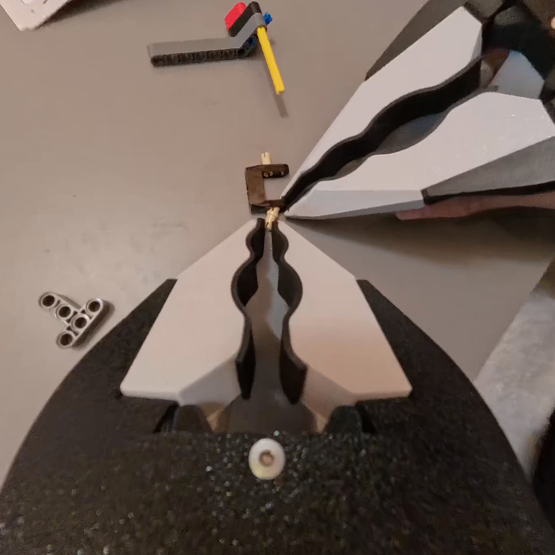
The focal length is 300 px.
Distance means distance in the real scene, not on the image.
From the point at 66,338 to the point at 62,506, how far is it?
98mm

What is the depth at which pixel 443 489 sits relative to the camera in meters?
0.050

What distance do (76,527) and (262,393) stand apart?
9.9 cm

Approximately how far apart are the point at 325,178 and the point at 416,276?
7.7cm

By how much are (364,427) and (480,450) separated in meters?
0.021

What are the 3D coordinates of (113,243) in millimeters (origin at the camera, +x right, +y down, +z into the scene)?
(-77, -17, 137)

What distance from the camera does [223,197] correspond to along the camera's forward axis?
5.95 inches

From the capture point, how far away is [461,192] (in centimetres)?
10.3

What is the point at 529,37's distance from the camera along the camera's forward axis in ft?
0.326

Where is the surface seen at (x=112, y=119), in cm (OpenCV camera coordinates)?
(-8.6, -8.3, 14.6)

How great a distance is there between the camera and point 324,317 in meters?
0.084

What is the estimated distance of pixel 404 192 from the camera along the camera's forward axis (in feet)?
0.371

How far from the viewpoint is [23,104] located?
13.8 cm

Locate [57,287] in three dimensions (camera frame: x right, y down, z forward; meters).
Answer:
(-0.098, 0.004, 0.130)

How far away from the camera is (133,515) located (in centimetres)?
4.6

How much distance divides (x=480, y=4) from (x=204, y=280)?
0.140 meters

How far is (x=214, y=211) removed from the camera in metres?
0.149

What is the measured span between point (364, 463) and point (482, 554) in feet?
0.056
